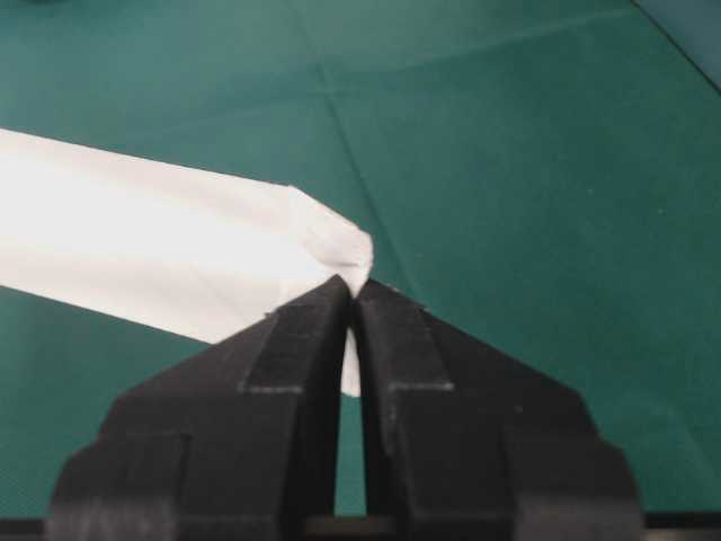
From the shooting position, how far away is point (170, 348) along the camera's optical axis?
12.54 inches

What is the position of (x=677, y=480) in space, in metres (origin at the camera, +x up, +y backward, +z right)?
(-0.073, -0.268, 0.118)

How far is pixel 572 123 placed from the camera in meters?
0.389

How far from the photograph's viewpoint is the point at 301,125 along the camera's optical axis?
1.322ft

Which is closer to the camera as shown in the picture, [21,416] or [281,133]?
[21,416]

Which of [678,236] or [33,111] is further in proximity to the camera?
[33,111]

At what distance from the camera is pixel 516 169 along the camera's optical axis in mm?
371

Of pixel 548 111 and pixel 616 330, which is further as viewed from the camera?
pixel 548 111

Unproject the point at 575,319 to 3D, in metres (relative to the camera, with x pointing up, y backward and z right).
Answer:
(-0.016, -0.314, 0.094)

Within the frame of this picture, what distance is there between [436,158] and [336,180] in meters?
0.054

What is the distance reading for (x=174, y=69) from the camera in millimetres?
442

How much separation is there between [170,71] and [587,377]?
0.301m

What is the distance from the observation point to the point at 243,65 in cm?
43.9

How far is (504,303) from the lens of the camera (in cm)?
32.2

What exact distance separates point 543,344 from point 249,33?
278 millimetres

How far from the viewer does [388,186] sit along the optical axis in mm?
371

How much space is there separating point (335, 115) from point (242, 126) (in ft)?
0.169

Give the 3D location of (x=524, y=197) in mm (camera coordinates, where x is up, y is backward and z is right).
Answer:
(41, -359, 83)

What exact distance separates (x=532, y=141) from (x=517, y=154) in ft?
0.043

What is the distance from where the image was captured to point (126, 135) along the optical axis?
0.407 metres
